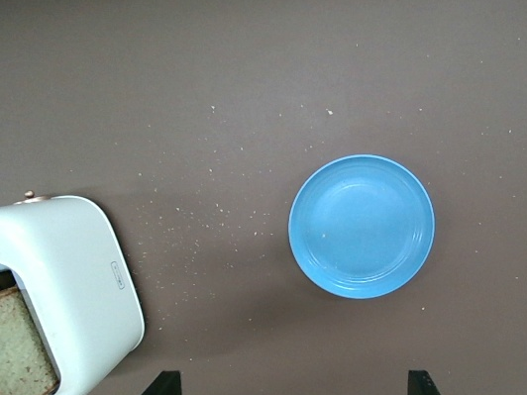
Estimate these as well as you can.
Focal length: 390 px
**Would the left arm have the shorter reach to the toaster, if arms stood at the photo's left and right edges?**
yes

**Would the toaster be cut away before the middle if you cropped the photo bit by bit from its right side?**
no

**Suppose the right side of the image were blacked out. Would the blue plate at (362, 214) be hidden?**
yes

